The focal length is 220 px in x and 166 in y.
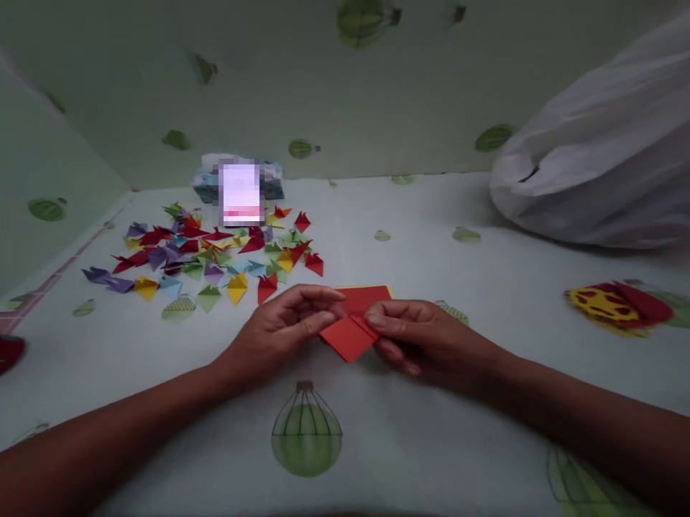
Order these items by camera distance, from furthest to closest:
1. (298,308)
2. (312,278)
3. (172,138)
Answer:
(172,138)
(312,278)
(298,308)

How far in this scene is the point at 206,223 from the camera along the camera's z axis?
394 mm

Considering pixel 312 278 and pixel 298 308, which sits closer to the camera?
pixel 298 308

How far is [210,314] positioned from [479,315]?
0.340 metres

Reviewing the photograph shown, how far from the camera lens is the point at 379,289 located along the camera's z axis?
309mm

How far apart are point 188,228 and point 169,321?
22.4 centimetres

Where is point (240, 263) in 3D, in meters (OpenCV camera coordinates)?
(-0.160, 0.011, 0.323)

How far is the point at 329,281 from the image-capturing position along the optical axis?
0.318 meters

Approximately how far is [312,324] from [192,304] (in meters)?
0.193

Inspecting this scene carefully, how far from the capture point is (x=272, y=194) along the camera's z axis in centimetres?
44.8

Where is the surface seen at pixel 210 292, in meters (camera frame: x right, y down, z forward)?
(-0.186, 0.062, 0.284)

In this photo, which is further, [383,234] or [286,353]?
[383,234]

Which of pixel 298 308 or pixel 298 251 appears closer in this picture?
pixel 298 308

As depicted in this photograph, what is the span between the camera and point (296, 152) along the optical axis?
1.520 feet

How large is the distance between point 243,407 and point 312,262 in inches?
9.22

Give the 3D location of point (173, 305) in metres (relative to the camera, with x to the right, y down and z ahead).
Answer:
(-0.233, 0.086, 0.267)

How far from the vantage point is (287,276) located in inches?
12.61

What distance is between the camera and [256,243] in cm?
35.8

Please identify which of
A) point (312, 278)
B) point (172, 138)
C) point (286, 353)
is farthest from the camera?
point (172, 138)

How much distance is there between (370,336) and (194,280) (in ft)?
0.892

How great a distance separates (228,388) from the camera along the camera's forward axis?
0.165 meters

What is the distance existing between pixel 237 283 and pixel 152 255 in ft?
0.516

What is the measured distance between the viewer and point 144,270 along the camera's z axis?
0.305 meters
